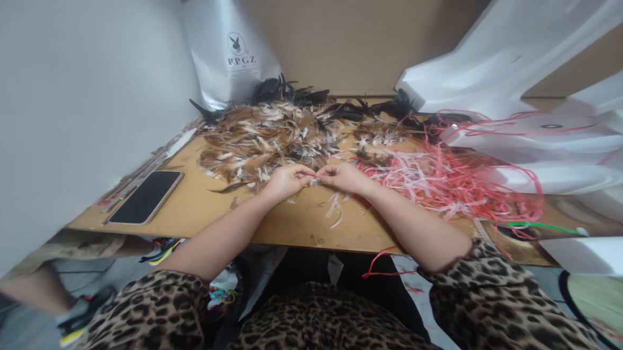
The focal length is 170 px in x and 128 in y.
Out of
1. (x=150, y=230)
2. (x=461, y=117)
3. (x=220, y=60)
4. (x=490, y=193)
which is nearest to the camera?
(x=150, y=230)

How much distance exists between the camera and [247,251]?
76.9cm

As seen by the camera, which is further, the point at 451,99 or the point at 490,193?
the point at 451,99

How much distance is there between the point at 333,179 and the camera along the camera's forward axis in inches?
12.91

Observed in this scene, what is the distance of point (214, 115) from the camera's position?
0.508 metres

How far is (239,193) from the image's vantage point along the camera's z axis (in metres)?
0.360

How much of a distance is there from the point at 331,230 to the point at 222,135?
1.182 feet

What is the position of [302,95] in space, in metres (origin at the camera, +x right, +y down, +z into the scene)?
(-0.033, -0.384, 0.606)

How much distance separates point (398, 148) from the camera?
484 millimetres

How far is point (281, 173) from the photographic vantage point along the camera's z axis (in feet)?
1.003

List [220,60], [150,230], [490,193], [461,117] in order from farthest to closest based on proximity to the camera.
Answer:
[461,117], [220,60], [490,193], [150,230]

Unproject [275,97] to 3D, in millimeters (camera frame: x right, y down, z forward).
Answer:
(-118, -330, 526)

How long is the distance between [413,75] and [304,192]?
28.69 inches

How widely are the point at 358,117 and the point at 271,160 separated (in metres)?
0.391

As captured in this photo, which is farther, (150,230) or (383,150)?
(383,150)

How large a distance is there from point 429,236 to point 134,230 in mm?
494

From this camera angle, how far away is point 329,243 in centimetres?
29.4

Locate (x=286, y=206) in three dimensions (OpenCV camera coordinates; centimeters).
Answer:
(-5.2, 8.7, 34.0)

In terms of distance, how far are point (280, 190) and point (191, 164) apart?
0.284m

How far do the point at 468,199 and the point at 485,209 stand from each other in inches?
1.24

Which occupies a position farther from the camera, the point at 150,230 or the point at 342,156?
the point at 342,156

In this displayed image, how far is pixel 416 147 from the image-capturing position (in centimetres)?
49.1

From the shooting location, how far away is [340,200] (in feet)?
1.168
